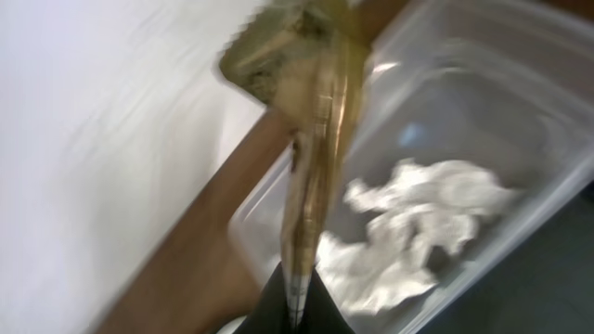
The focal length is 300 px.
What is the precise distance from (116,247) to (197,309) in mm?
150

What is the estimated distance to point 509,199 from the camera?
0.293 m

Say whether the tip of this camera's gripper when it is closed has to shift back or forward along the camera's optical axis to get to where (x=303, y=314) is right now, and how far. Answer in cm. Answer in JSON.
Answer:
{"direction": "back", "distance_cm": 3.2}

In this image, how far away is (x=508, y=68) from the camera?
31.9 cm

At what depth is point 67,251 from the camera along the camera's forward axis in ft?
1.272

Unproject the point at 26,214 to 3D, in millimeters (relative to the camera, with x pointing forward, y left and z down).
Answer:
(319, 286, 52)

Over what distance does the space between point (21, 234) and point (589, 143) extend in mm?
585

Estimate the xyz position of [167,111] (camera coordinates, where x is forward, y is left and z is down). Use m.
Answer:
(0.349, 0.147, -0.063)

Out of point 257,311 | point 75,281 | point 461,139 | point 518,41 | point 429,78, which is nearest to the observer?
point 257,311

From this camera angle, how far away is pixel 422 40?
0.323m

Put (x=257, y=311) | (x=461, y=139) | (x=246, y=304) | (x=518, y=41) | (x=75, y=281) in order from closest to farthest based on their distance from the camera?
(x=257, y=311) → (x=518, y=41) → (x=461, y=139) → (x=246, y=304) → (x=75, y=281)

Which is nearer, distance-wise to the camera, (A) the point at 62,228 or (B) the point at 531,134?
(B) the point at 531,134

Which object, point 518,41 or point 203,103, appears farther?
point 203,103

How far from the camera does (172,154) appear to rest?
39.6 centimetres

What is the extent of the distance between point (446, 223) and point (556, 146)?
0.129 meters

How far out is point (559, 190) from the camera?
0.910 feet

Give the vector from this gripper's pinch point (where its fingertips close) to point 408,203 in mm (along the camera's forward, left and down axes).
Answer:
(214, -118, 4)

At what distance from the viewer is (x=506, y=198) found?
29.4 cm

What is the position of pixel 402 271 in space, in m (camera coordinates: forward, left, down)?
(0.275, -0.099, 0.096)

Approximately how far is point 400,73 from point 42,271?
1.653 ft

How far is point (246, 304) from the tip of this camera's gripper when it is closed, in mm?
343

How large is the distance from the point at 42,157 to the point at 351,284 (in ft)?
1.103

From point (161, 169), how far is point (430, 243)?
336mm

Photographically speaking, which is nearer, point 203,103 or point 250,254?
point 250,254

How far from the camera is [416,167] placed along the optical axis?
0.324 m

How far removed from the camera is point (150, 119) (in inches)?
13.47

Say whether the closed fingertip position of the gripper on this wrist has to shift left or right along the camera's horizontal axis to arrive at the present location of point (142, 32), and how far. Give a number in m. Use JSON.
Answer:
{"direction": "left", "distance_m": 0.140}
